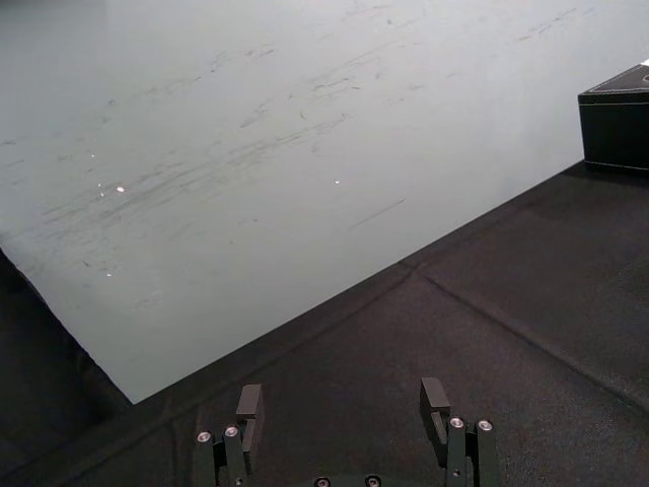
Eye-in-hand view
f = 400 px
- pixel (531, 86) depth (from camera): 75.2 centimeters
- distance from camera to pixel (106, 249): 63.0 centimeters
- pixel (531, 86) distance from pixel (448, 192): 25.2 centimeters
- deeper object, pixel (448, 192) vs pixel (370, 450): pixel (448, 192)
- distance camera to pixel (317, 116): 65.0 centimeters
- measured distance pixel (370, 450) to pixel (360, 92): 53.2 centimeters
